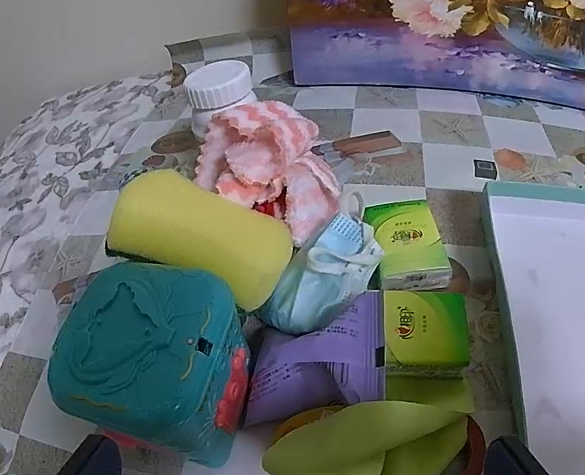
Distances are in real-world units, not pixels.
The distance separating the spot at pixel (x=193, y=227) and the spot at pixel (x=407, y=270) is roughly 13.0 cm.
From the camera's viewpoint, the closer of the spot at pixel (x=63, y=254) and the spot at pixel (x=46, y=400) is the spot at pixel (x=46, y=400).
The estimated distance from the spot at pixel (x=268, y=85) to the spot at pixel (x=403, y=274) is 33.9 cm.
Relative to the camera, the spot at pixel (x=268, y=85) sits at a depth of 50.1 cm.
